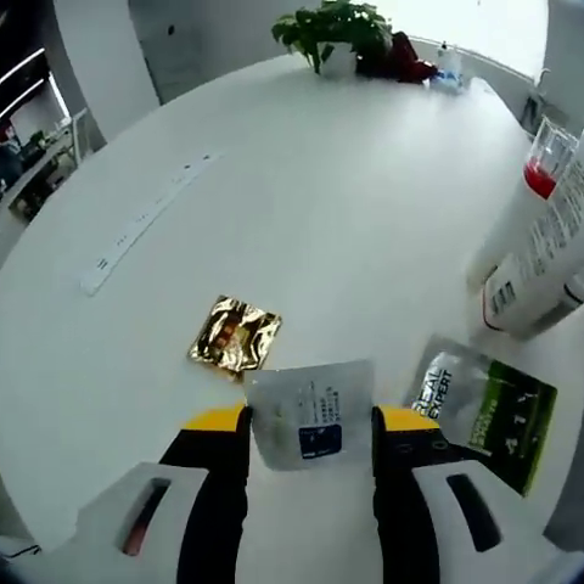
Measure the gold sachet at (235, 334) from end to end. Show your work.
True span ≈ 5.8 cm
Edge pixels: (222, 369), (248, 304)
Span in the image = sqrt((248 - 222)^2 + (369 - 304)^2) = 70 px
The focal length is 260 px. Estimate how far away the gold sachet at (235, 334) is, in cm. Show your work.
Distance from the camera = focal length * true span / span in the image = 260 * 5.8 / 70 = 21.5 cm
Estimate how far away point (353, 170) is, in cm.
30.1
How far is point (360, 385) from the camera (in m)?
0.11
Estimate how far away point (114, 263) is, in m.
0.27
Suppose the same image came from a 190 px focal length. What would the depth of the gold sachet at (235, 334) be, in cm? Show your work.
Distance from the camera = focal length * true span / span in the image = 190 * 5.8 / 70 = 15.7 cm
